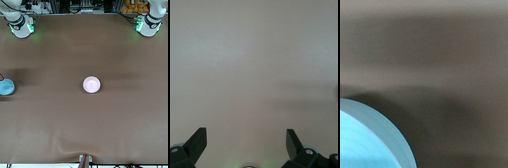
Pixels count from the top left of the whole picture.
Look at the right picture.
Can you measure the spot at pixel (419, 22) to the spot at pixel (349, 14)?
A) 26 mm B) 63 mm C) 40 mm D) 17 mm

C)

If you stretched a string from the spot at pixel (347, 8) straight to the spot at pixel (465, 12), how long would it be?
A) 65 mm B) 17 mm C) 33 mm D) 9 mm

A)

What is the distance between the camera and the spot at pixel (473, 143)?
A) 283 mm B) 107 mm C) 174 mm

C)

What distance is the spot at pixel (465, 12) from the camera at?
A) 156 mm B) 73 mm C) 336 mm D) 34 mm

A)

